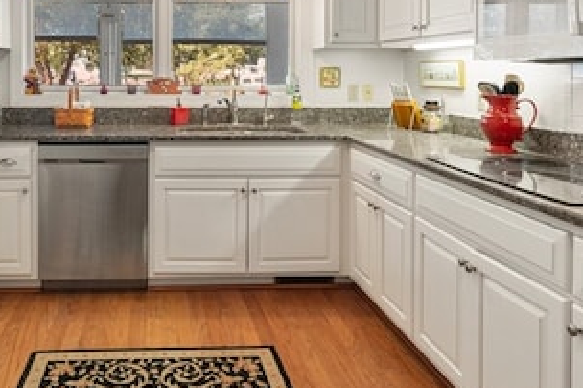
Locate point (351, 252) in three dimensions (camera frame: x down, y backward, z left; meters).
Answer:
(0.31, -3.54, -0.31)

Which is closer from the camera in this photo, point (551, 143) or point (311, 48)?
point (551, 143)

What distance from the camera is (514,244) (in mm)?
1986

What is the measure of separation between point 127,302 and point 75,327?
40 centimetres

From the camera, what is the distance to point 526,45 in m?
2.28

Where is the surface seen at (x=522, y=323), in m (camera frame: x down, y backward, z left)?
(0.37, -1.99, -0.65)

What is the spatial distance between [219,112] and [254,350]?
1.67m

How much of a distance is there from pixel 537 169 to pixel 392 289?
0.93 meters

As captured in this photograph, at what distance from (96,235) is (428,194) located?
5.87 feet

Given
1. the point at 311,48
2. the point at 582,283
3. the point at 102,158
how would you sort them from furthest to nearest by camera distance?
the point at 311,48
the point at 102,158
the point at 582,283

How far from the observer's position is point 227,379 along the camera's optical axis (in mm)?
2525

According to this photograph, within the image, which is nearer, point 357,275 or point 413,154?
point 413,154

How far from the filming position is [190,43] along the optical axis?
3932mm

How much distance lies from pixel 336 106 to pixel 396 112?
0.39 metres

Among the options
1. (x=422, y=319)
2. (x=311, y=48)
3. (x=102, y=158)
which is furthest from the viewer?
(x=311, y=48)

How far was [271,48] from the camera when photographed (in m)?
4.08

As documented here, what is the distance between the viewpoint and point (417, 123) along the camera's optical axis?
3798 mm

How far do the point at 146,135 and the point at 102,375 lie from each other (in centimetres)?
135

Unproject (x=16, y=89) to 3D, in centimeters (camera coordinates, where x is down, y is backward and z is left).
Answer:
(-67, -356, 178)

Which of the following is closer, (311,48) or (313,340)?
(313,340)

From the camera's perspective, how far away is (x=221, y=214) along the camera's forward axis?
341cm

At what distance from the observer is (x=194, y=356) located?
8.84 ft

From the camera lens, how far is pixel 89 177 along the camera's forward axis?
320 centimetres
